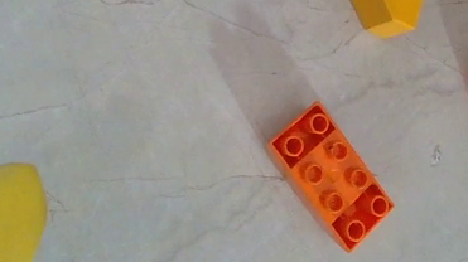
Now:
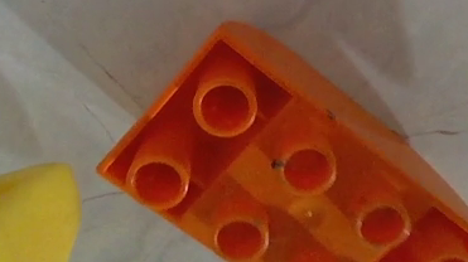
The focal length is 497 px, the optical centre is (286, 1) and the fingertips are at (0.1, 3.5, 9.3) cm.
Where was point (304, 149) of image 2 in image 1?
[339, 143]
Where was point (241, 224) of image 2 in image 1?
[314, 171]
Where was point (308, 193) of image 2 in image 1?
[340, 158]
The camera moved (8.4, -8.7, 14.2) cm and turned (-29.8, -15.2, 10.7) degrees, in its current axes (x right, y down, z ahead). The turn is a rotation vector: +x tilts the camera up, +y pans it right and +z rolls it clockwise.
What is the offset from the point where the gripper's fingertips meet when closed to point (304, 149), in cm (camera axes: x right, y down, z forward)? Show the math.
Same point in image 1: (339, 143)
Lens distortion: small
Corrected for the turn = (339, 143) rotated by (29.8, 15.2, -10.7) degrees = (484, -148)
Shift in y = -148 − 149 = -297 px
Pixels from centre = -148 − 1 = -149 px
Depth = (focal length × move down − pixels from centre × move ahead) / shift = (497 × (-8.7) − (-149) × 14.2) / (-297) = (-4323.9 − (-2115.8)) / (-297) = -2208.1 / (-297) = 7.4 cm
Right of the camera = (x − centre x) × depth / focal length = (304 − 286) × 7.4 / 497 = 0.3 cm
Down from the camera = (y − centre y) × depth / focal length = (149 − 1) × 7.4 / 497 = 2.2 cm
From the fingertips = (right, down, depth) − fingertips = (0.3, 2.2, 7.4) − (0.1, 3.5, 9.3) = (0.2, -1.3, -1.9) cm
Would closing now pinch that exact spot? no
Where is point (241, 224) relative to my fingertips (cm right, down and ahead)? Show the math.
Same point in image 1: (314, 171)
Lens distortion: small
Corrected for the turn = (314, 171) rotated by (29.8, 15.2, -10.7) degrees = (458, -114)
Shift in y = -114 − 224 = -338 px
Pixels from centre = -114 − 1 = -115 px
Depth = (focal length × move down − pixels from centre × move ahead) / shift = (497 × (-8.7) − (-115) × 14.2) / (-338) = (-4323.9 − (-1633)) / (-338) = -2690.9 / (-338) = 8.0 cm
Right of the camera = (x − centre x) × depth / focal length = (241 − 286) × 8.0 / 497 = -0.7 cm
Down from the camera = (y − centre y) × depth / focal length = (224 − 1) × 8.0 / 497 = 3.6 cm
From the fingertips = (right, down, depth) − fingertips = (-0.7, 3.6, 8.0) − (0.1, 3.5, 9.3) = (-0.8, 0.1, -1.3) cm
Would closing now pinch that exact spot? yes
